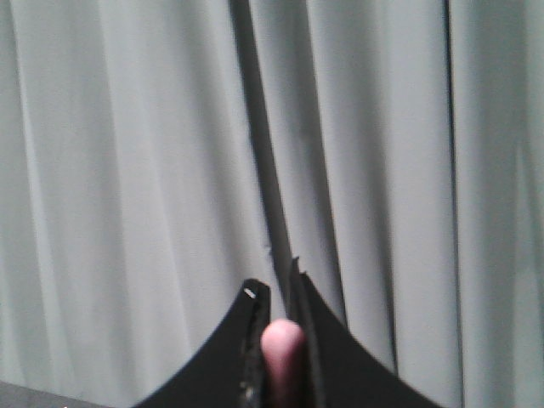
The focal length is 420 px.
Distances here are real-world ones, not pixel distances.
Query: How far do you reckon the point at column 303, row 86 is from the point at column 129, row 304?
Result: approximately 471mm
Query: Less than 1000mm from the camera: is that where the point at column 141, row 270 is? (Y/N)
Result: Y
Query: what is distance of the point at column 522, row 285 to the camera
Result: approximately 506mm
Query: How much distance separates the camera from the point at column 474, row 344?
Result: approximately 509mm
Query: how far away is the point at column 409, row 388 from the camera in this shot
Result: approximately 65mm
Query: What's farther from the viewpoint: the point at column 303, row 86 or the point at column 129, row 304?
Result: the point at column 129, row 304
